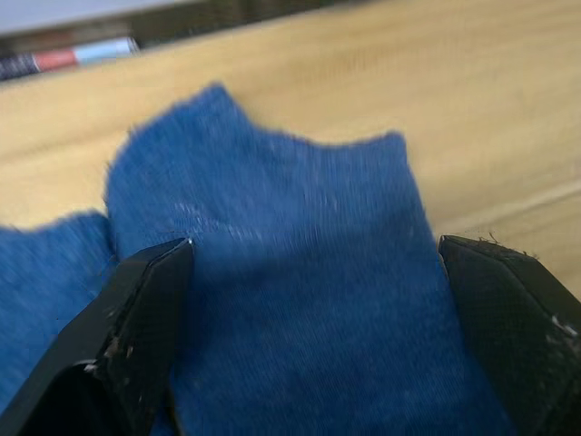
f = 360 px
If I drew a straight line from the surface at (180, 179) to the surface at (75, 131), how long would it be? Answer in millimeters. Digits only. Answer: 57
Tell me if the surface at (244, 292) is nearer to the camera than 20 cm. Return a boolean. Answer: true
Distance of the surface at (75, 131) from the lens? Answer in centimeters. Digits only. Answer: 13.2
